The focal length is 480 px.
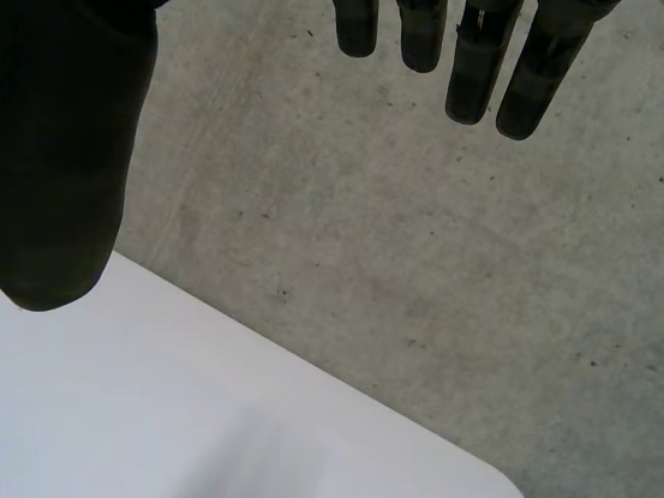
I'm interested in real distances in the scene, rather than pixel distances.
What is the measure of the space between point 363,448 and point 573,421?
32.0 centimetres

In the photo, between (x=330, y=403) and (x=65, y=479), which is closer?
(x=65, y=479)

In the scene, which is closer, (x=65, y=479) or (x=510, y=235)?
(x=65, y=479)

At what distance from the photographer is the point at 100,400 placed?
1.510 ft

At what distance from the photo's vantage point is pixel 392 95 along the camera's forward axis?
0.639m

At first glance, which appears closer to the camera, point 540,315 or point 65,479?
point 65,479

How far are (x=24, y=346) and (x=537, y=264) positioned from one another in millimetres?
625

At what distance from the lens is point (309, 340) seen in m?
0.723

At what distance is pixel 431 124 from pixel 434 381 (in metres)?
0.370

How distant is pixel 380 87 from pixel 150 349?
1.475ft

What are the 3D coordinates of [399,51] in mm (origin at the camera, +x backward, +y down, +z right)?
(-625, -265, 90)

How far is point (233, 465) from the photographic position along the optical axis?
0.467m

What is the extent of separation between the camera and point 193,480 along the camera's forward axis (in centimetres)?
42.8

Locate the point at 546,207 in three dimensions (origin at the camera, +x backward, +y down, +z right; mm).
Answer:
(-635, -57, 289)

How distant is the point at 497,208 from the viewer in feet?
2.117

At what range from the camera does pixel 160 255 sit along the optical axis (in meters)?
0.735

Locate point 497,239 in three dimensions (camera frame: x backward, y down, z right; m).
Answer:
(-0.653, -0.013, 0.228)

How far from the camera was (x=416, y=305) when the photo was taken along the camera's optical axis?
687 mm

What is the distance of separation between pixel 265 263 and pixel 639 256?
0.514 metres

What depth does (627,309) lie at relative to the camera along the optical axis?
0.643 metres

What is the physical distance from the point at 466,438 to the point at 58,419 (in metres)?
0.549
